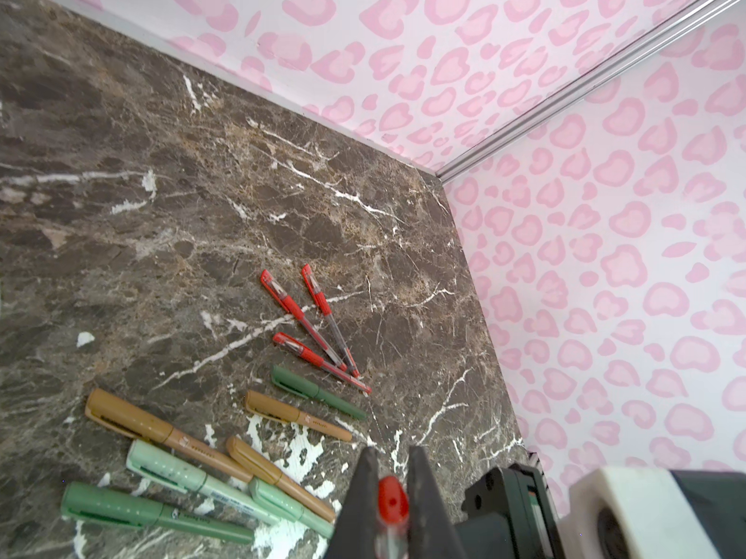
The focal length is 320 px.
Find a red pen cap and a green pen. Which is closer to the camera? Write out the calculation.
Red pen cap: pixel (391, 494), depth ≈ 7.4 cm
Green pen: pixel (92, 504), depth ≈ 20.2 cm
Comparison: 7.4 < 20.2
Closer: red pen cap
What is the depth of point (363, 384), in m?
0.413
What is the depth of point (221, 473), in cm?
27.2
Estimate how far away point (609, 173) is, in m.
0.688
